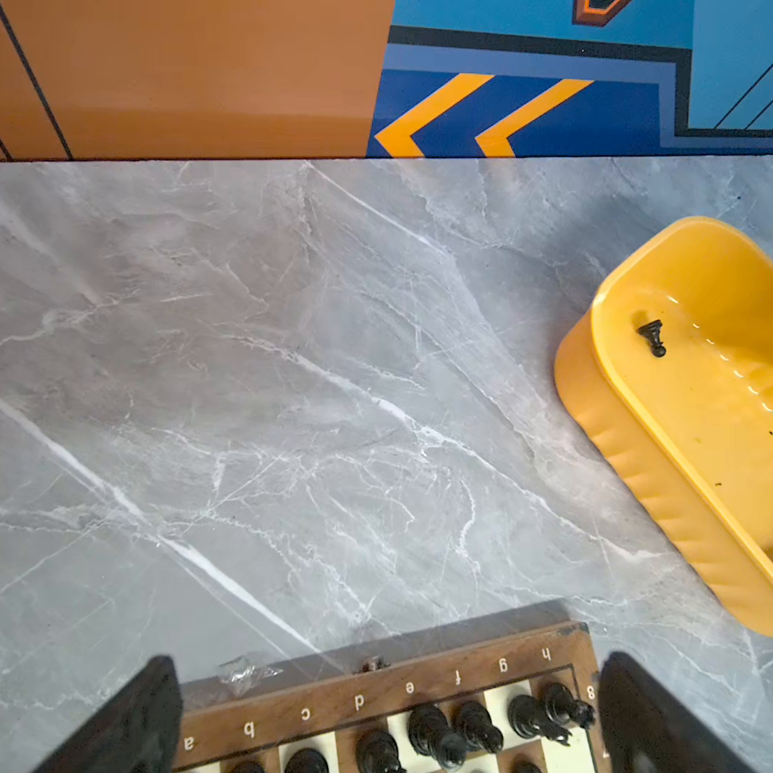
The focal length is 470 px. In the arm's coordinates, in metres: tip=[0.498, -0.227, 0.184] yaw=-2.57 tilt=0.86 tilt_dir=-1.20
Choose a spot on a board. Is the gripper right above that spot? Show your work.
Board: at (464, 659)
Going straight down, the gripper lands at: (315, 637)
Gap right in the picture: about 0.075 m
Gap up in the picture: about -0.010 m
Picture right, in the arm's axes = (cos(yaw), sin(yaw)) = (cos(-2.57), sin(-2.57)) = (-0.841, -0.541)
Picture up, in the arm's axes = (-sin(yaw), cos(yaw)) = (0.541, -0.841)
Move = gap right * picture right + gap up * picture up = 0.075 * (-0.841, -0.541) + (-0.010) * (0.541, -0.841) = (-0.068, -0.032) m
Goal = tip + move = (0.498, -0.227) + (-0.068, -0.032) = (0.430, -0.259) m
Length of the move = sqrt((-0.068)^2 + (-0.032)^2) = 0.075 m
Lined up (within 0.02 m)? 0.075 >= 0.02, so no
